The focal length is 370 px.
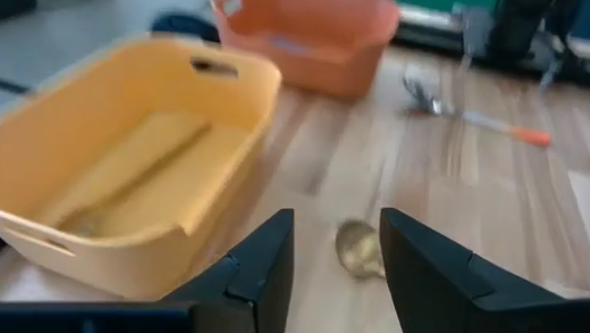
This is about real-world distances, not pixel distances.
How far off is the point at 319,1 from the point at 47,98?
0.349m

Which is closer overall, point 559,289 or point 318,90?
point 559,289

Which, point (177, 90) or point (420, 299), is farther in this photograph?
point (177, 90)

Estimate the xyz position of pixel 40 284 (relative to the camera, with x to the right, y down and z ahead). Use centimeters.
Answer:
(-16.2, 7.5, 23.8)

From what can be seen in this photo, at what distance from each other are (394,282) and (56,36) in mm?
2895

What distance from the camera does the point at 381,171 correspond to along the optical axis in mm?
340

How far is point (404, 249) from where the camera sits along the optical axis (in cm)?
8.6

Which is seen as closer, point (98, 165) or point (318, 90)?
point (98, 165)

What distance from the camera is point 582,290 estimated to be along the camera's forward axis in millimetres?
258

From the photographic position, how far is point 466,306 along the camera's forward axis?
6.0 cm

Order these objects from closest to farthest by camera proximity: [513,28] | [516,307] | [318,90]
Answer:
[516,307], [318,90], [513,28]

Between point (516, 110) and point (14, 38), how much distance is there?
2.864 metres

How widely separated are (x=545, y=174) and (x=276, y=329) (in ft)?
1.223

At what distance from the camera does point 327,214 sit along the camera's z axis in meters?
0.298

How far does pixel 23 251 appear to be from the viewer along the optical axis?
22.7 cm

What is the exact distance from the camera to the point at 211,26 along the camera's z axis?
45.0cm

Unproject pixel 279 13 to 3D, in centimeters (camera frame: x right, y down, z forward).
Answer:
(-2.1, -21.3, 50.9)

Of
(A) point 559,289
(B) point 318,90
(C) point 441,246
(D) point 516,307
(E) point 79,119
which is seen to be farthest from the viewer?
(B) point 318,90

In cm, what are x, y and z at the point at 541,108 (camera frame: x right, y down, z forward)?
(30.7, -7.2, 44.2)

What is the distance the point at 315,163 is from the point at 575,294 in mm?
223

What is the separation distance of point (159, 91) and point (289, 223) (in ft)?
0.981

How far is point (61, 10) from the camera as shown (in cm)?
268.4

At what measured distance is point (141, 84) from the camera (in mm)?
340
